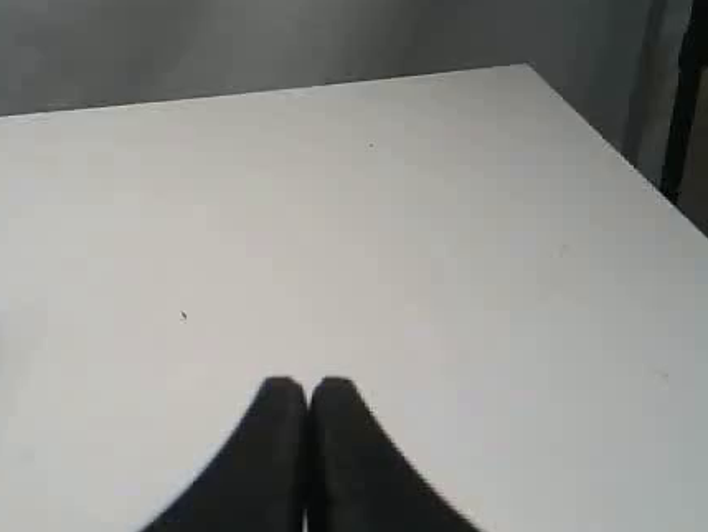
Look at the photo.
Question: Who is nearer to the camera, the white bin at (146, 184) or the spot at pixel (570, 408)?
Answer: The camera can't see the white bin from here.

Question: Locate the black stand pole and estimate the distance from the camera (millimetres).
Answer: (705, 20), 896 mm

